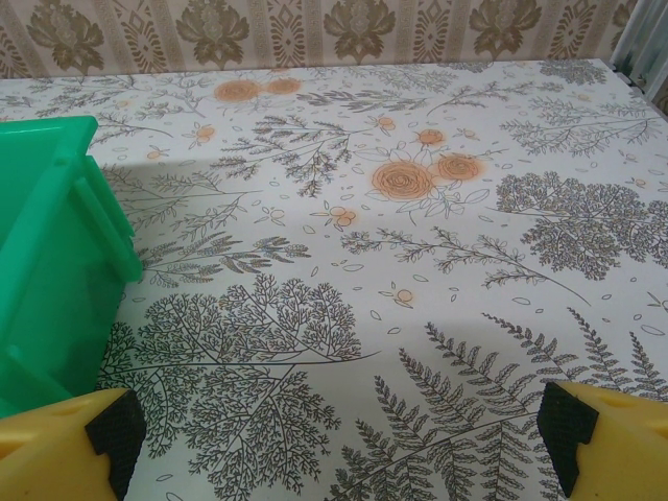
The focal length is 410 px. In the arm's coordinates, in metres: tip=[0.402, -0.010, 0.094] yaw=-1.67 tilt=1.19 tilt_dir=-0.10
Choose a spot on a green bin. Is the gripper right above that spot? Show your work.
Green bin: at (68, 258)
Going straight down, the gripper lands at: (346, 491)
Error right in the image ≈ -0.107 m
Error up in the image ≈ 0.072 m
Image right, in the arm's axes = (cos(yaw), sin(yaw)) = (cos(-1.67), sin(-1.67)) = (-0.099, -0.995)
Image up, in the arm's axes = (-sin(yaw), cos(yaw)) = (0.995, -0.099)
Move = error right · image right + error up · image up = -0.107 · (-0.099, -0.995) + 0.072 · (0.995, -0.099) = (0.082, 0.099) m
Goal = tip + move = (0.402, -0.010) + (0.082, 0.099) = (0.484, 0.089) m
Distance to move = √(0.082² + 0.099²) = 0.129 m
Lined up (within 0.02 m)? 0.129 ≥ 0.02, so no
